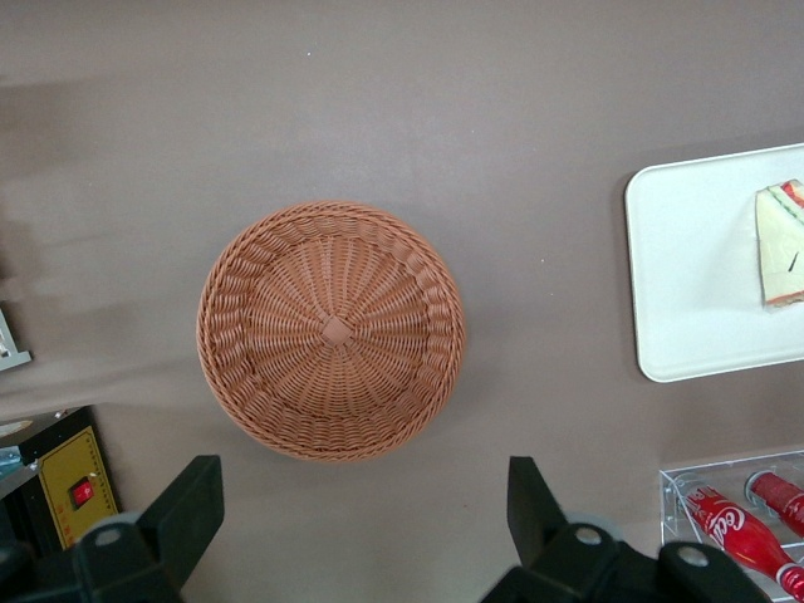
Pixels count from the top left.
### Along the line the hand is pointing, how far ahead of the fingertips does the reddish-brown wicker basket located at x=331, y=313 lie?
415 millimeters

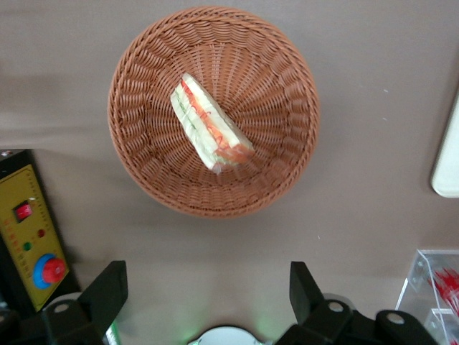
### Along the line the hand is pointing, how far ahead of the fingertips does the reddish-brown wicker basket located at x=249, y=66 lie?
263 millimeters

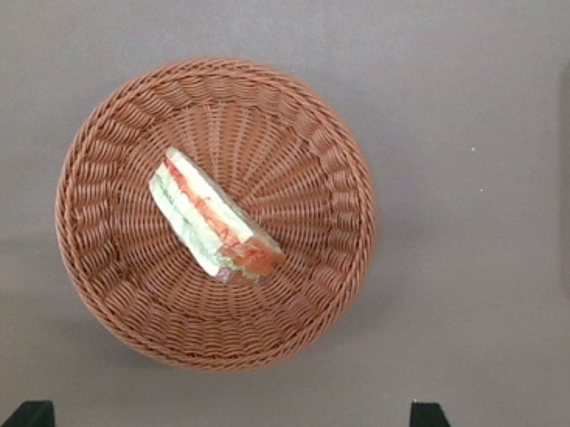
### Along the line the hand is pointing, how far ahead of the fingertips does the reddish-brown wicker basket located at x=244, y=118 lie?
438 millimeters

